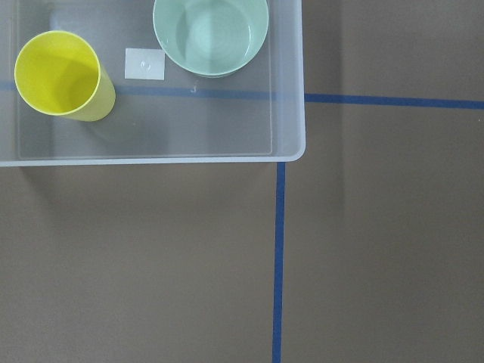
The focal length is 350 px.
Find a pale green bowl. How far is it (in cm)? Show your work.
Pixel: (210, 34)
Edge pixels: (157, 38), (265, 38)
Apparent span = 265 − 157 = 108 px
Physical span ≈ 11.5 cm
Distance = focal length × physical span / apparent span = 350 × 11.5 / 108 = 37.3 cm
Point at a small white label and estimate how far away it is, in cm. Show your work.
Pixel: (144, 63)
Edge pixels: (125, 64), (164, 64)
Apparent span = 164 − 125 = 39 px
Physical span ≈ 4.5 cm
Distance = focal length × physical span / apparent span = 350 × 4.5 / 39 = 40.4 cm
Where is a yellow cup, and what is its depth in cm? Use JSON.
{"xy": [60, 76], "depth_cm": 37.6}
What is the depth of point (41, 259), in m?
0.394
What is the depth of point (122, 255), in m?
0.399
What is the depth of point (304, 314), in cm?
40.9
